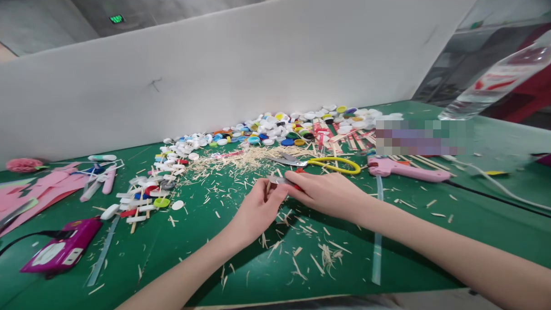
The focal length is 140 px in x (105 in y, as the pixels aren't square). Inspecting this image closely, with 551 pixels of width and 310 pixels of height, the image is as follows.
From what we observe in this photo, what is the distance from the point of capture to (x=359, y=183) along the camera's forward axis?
1.088 feet

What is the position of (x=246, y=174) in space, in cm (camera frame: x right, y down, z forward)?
(-7.7, 6.8, 35.9)

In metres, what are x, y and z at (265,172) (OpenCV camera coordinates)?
(-0.028, 0.059, 0.365)

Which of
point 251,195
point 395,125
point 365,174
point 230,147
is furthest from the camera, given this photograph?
point 395,125

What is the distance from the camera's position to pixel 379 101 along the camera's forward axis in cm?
66.4

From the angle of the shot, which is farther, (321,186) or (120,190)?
(120,190)

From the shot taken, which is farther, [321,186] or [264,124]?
[264,124]

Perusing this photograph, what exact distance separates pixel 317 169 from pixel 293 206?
0.14 metres

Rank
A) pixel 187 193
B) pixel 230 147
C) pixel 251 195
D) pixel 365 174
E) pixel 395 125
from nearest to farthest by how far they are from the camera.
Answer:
pixel 251 195 → pixel 187 193 → pixel 365 174 → pixel 230 147 → pixel 395 125

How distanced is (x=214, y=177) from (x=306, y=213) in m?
0.24

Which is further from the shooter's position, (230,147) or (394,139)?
(394,139)

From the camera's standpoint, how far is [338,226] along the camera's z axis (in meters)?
0.25

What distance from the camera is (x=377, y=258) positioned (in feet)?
0.70

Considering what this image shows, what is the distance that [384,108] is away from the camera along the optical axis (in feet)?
2.12

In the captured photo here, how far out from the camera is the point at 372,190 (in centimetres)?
31.4

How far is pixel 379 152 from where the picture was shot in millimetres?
630

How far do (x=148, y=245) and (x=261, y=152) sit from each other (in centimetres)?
36.6

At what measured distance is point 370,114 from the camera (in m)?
0.56

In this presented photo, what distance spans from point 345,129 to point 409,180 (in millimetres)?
238

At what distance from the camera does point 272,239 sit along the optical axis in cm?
22.9

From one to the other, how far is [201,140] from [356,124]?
20.88 inches

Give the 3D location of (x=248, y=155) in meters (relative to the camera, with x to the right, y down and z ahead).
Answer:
(-0.085, 0.001, 0.425)

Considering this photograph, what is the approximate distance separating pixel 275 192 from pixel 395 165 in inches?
10.91
